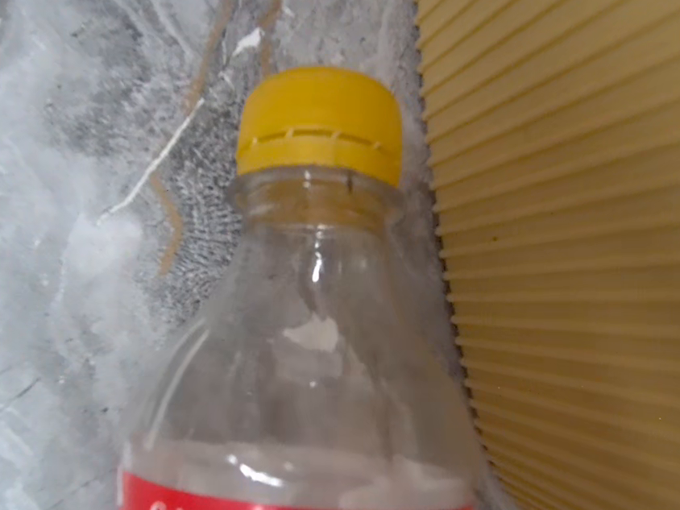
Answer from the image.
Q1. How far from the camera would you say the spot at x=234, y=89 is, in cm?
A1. The depth is 12.2 cm.

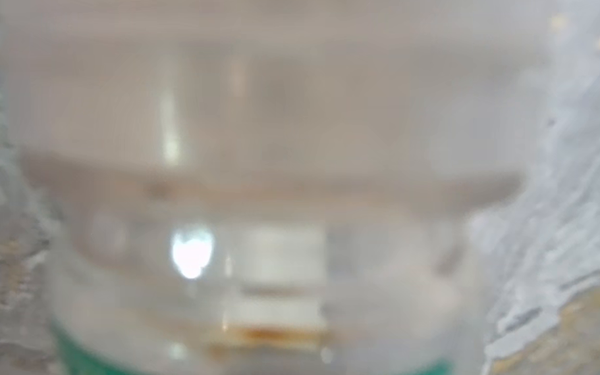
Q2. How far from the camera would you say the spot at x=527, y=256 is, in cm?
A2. The depth is 8.6 cm.

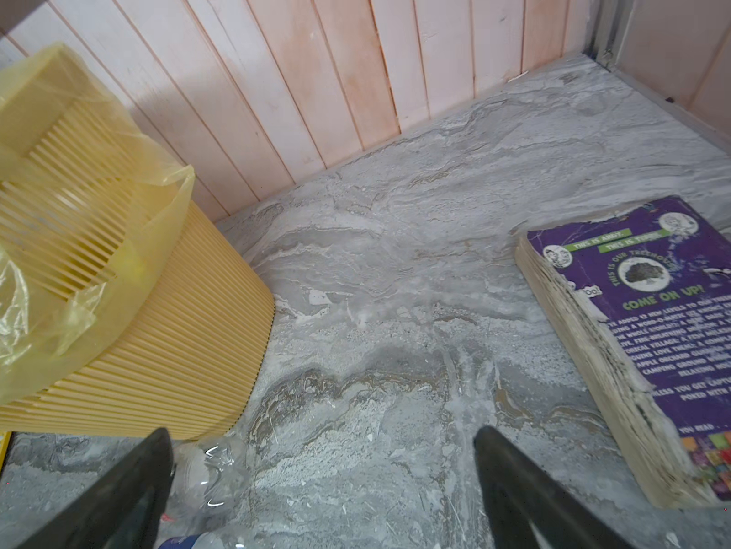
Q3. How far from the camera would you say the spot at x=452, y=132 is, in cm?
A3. The depth is 45.7 cm.

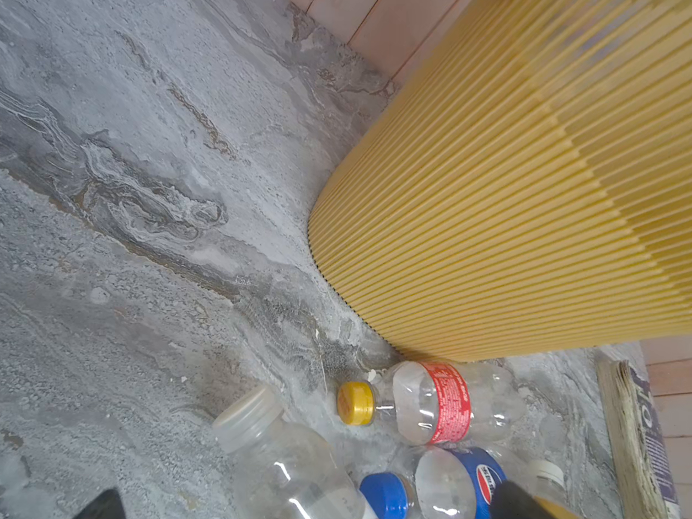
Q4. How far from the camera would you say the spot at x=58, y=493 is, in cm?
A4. The depth is 16.7 cm.

